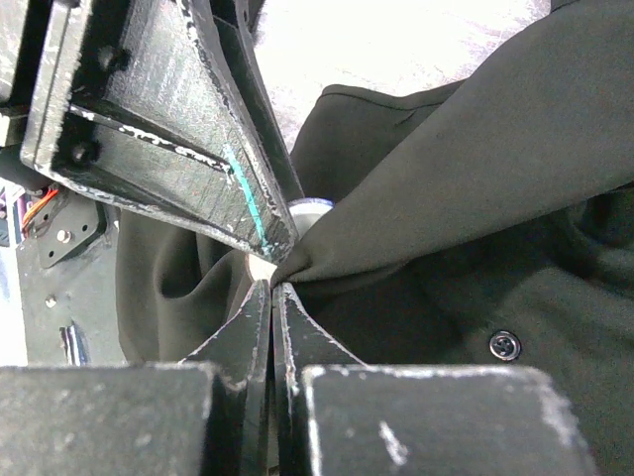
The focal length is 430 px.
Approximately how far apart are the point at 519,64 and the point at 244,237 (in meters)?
0.118

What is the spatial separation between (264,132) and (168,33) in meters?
0.049

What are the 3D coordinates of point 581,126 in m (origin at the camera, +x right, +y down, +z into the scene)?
(0.090, -0.038, 0.155)

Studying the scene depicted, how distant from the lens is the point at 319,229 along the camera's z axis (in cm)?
14.4

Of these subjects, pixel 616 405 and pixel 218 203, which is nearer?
pixel 218 203

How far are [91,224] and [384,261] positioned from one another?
0.274 metres

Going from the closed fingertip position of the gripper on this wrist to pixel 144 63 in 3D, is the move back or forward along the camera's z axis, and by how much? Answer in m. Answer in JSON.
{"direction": "back", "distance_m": 0.029}

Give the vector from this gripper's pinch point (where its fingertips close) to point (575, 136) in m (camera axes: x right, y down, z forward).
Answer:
(0.103, -0.052, 0.005)

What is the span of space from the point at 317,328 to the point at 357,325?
0.103 m

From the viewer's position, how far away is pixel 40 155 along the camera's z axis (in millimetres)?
117

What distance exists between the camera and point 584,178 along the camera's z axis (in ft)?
0.495

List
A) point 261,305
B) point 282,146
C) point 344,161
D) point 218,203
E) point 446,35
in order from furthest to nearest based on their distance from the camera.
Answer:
point 446,35, point 344,161, point 282,146, point 218,203, point 261,305

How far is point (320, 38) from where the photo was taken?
0.307m

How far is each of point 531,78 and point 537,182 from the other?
0.041 meters

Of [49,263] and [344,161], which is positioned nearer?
[344,161]

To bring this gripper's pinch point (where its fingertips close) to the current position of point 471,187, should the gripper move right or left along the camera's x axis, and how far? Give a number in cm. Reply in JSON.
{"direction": "right", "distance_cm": 6.7}

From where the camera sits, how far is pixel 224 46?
14.6cm

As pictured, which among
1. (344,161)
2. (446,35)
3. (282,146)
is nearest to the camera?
(282,146)

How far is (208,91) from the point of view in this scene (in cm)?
12.2

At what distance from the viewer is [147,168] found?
13.2cm

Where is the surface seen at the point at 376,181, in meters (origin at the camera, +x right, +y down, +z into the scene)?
(0.020, -0.019, 0.152)

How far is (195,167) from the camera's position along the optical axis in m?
0.131

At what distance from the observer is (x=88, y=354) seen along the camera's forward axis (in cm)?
29.3

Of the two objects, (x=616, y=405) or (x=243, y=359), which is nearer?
(x=243, y=359)

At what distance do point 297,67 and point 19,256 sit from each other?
29.4 cm

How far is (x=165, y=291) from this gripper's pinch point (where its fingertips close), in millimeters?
125

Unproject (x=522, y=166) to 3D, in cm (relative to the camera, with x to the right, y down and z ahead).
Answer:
(6.9, -2.4, 15.1)
